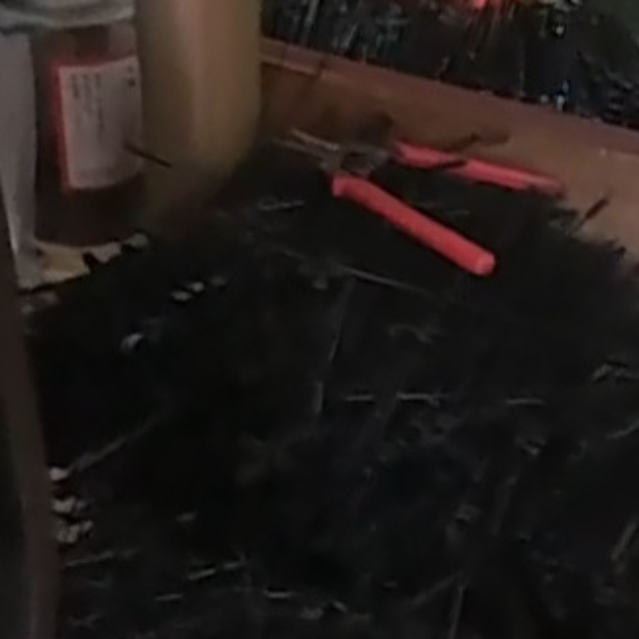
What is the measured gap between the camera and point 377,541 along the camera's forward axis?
1.357 feet

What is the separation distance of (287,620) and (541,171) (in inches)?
11.51

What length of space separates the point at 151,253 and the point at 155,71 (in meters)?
0.16

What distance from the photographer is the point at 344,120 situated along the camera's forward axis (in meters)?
0.65

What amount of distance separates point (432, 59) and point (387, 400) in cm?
45.8

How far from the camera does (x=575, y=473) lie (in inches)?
18.81

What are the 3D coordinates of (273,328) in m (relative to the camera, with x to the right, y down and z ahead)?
(-0.018, 0.004, 0.465)

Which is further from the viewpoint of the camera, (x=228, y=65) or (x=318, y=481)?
(x=228, y=65)

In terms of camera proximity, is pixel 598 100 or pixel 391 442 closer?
pixel 391 442

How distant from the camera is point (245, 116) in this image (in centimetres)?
61.3

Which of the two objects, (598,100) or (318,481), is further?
(598,100)

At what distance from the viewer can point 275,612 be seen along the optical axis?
0.40 m

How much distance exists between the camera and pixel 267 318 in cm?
46.8

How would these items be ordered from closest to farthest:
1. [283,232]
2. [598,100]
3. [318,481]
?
[318,481] → [283,232] → [598,100]

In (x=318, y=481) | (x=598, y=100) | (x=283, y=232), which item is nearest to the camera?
(x=318, y=481)

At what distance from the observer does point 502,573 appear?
40.9cm

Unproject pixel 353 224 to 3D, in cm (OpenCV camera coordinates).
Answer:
(1.7, -4.5, 54.7)

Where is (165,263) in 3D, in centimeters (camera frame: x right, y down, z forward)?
(-6.3, -2.3, 48.5)

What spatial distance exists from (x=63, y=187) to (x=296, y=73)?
5.90 inches

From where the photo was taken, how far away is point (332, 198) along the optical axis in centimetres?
55.6

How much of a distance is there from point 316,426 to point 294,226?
0.497 ft

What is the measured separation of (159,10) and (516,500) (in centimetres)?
30.9

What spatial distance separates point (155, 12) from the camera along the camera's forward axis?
58.6 cm
